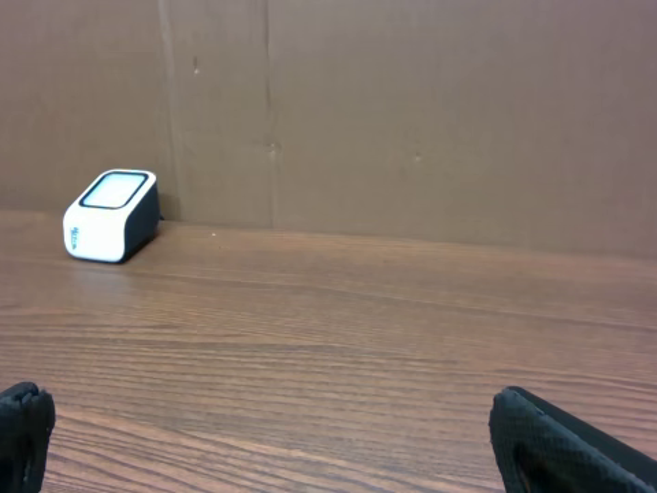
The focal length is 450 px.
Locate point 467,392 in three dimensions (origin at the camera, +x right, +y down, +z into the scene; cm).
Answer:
(10.9, 11.6, 36.6)

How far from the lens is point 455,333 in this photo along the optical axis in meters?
0.437

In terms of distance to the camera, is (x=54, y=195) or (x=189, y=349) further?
(x=54, y=195)

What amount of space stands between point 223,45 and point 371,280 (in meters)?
0.349

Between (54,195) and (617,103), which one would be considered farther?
(54,195)

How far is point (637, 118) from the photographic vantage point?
0.534 m

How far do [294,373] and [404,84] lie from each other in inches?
14.51

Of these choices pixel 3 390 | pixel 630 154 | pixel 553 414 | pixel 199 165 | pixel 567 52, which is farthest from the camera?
pixel 199 165

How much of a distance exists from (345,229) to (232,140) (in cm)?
20.3

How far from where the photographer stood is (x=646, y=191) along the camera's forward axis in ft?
1.862

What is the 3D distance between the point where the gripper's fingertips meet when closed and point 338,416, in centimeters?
25.9

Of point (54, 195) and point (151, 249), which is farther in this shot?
point (54, 195)

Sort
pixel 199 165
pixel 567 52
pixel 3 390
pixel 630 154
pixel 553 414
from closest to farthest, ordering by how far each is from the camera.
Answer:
1. pixel 553 414
2. pixel 3 390
3. pixel 567 52
4. pixel 630 154
5. pixel 199 165

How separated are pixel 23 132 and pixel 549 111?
75.1 cm

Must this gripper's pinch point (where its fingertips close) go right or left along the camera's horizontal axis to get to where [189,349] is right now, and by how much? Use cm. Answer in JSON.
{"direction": "left", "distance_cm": 11.7}

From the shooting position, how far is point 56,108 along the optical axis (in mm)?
631

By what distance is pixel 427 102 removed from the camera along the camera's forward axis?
1.816ft

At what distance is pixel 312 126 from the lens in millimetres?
584

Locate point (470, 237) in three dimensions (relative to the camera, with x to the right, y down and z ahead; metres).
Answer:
(0.189, -0.012, 0.624)

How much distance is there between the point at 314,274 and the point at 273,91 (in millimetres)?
245

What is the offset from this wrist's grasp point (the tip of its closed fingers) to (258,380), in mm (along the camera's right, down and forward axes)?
(-49, 76, 270)

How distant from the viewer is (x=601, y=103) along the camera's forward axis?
1.745 ft

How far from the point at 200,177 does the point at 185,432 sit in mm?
413

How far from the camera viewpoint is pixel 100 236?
1.708 feet

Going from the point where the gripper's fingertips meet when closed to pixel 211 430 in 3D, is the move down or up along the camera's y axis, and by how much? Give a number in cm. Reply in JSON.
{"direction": "down", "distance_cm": 9.9}

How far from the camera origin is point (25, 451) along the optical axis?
0.079 meters

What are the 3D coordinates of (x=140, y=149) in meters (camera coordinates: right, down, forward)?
(-0.281, -0.145, 0.636)
